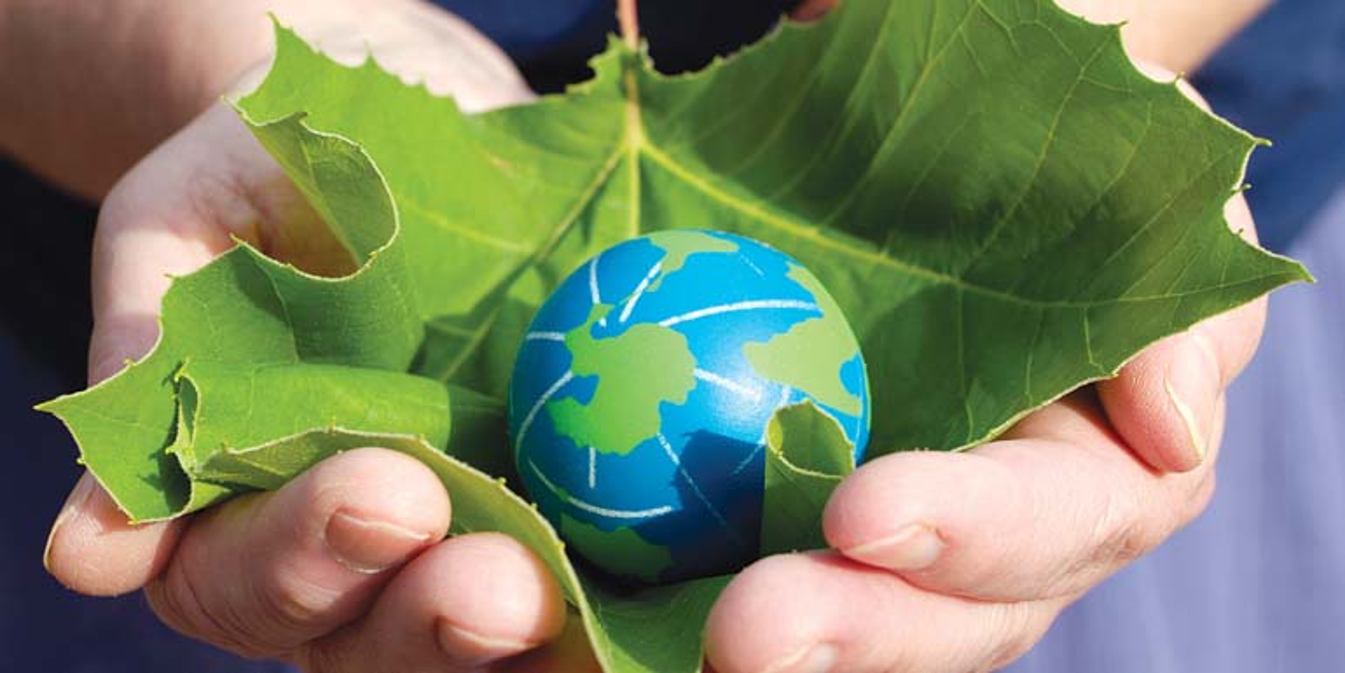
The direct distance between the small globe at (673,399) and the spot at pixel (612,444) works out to eleven millimetres.
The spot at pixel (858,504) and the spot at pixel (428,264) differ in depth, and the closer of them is the spot at pixel (858,504).
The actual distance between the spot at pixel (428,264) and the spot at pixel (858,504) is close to one hundred three millimetres.
